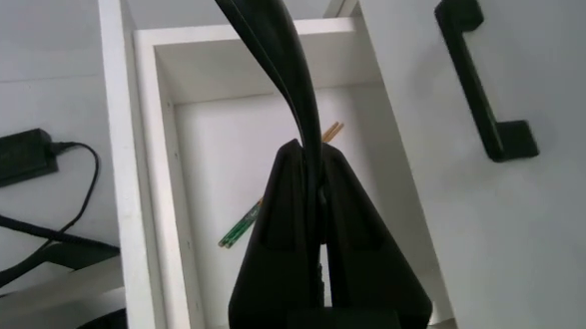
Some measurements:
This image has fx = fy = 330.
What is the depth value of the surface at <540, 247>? 183 millimeters.
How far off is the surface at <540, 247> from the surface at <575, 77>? 93 millimeters.
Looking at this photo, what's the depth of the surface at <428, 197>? 270 millimeters.
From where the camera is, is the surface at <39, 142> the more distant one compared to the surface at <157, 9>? No.
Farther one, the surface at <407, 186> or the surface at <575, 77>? The surface at <407, 186>.
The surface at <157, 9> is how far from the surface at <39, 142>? 428 millimeters.
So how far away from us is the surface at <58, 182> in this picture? 720 millimeters.
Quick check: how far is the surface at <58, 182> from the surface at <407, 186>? 744 millimeters.
